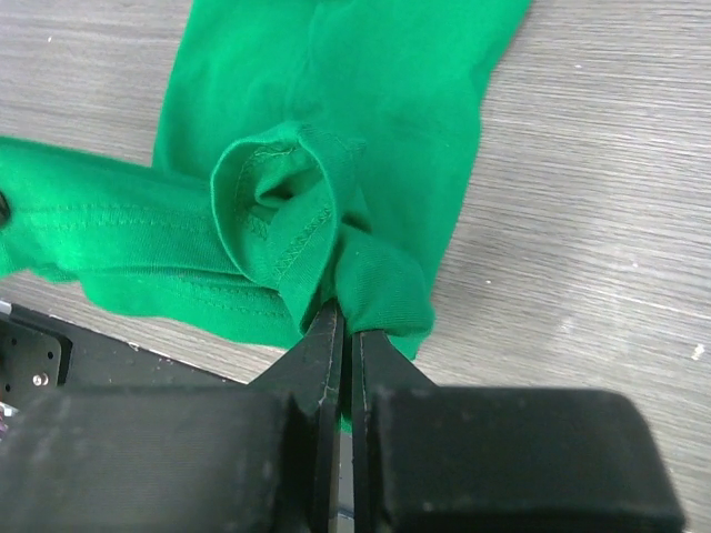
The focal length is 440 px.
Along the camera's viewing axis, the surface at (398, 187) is 0.256 meters out.
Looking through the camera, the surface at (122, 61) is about 0.320 meters away.
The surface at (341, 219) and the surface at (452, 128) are 0.153 meters apart.
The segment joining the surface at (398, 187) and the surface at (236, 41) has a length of 0.147 meters.
